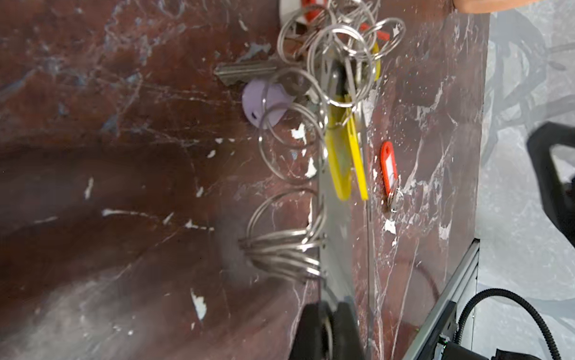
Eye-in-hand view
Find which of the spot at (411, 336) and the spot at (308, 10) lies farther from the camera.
The spot at (411, 336)

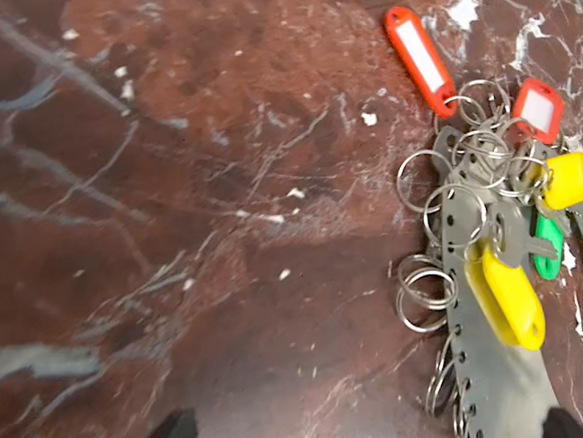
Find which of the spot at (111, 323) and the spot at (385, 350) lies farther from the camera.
The spot at (385, 350)

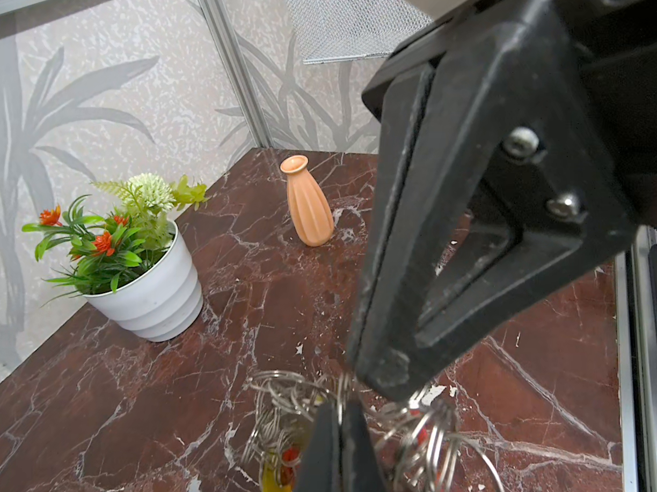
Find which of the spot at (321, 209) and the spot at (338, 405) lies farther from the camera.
The spot at (321, 209)

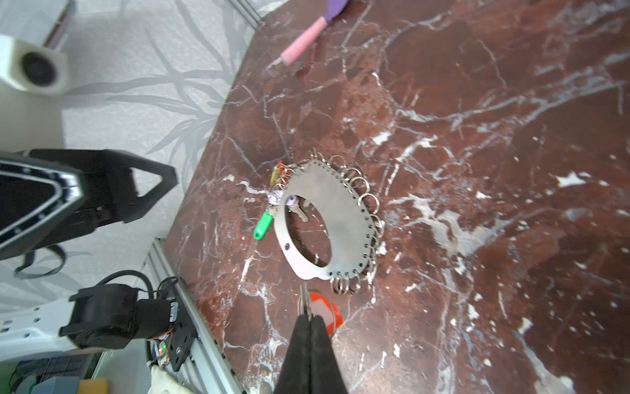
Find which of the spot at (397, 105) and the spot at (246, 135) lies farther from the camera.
The spot at (246, 135)

